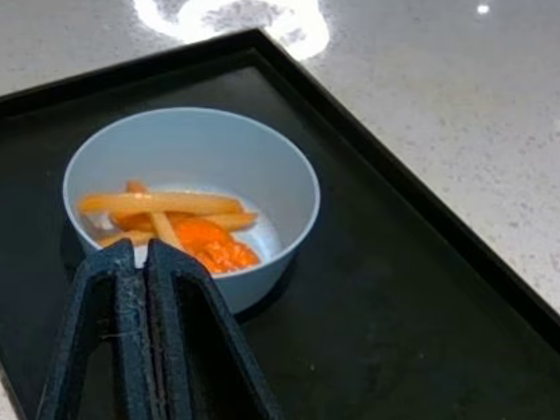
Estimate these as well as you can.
Operator: Say which is nearer to the lens: the tray at (466, 387) or the point at (297, 8).
Robot: The tray at (466, 387).
Operator: Say which is nearer to the lens: the point at (418, 3) or the point at (557, 236).
Robot: The point at (557, 236).
Operator: Say which is nearer to the lens: the point at (548, 102) or the point at (438, 303).
Robot: The point at (438, 303).
Operator: Say which is nearer to the lens: the point at (86, 218) or the point at (529, 230).
Robot: The point at (86, 218).
Operator: What's the spatial distance between the tray at (466, 387) and the point at (438, 303) (metres)? Round it.
Robot: Around 0.05 meters.
